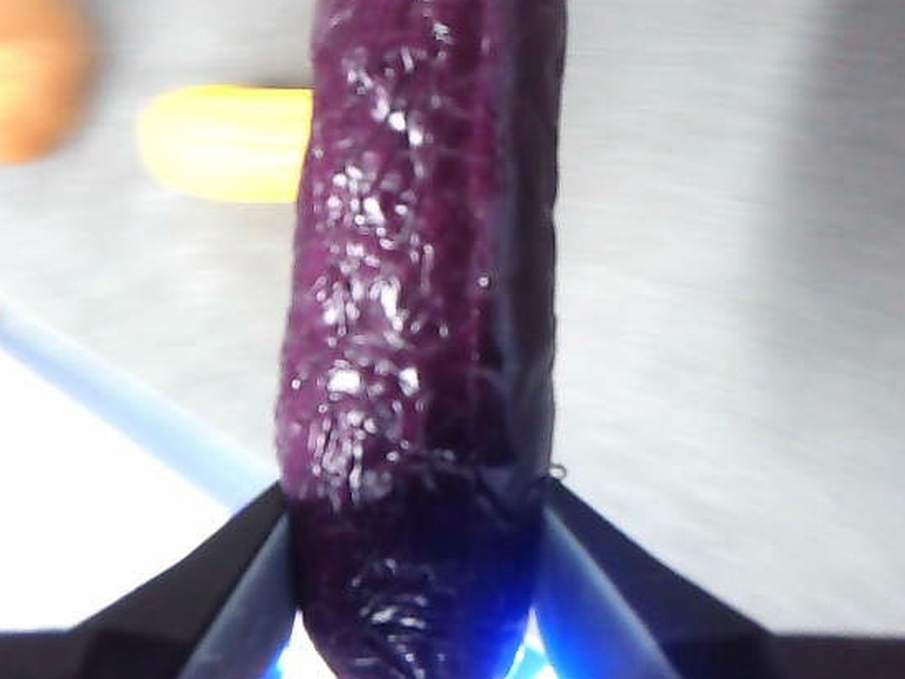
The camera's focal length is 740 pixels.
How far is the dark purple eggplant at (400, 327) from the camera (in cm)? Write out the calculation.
Physical size ~ 3.9 cm
Edge pixels: (287, 324), (554, 332)
Apparent size = sqrt((554 - 287)**2 + (332 - 324)**2) = 267 px
Distance from the camera = focal length * physical size / apparent size = 740 * 3.9 / 267 = 10.8 cm
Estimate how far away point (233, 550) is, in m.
0.097
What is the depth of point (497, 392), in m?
0.101
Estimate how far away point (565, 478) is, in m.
0.264
